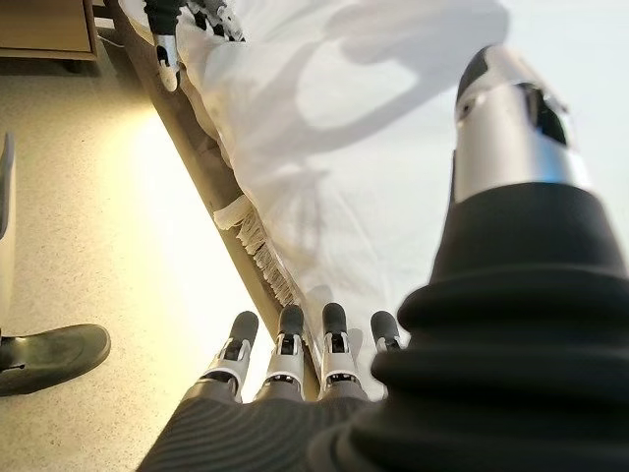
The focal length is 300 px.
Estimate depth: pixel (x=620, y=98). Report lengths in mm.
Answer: 178 millimeters.
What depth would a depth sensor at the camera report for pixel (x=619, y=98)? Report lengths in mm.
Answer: 178 millimeters.
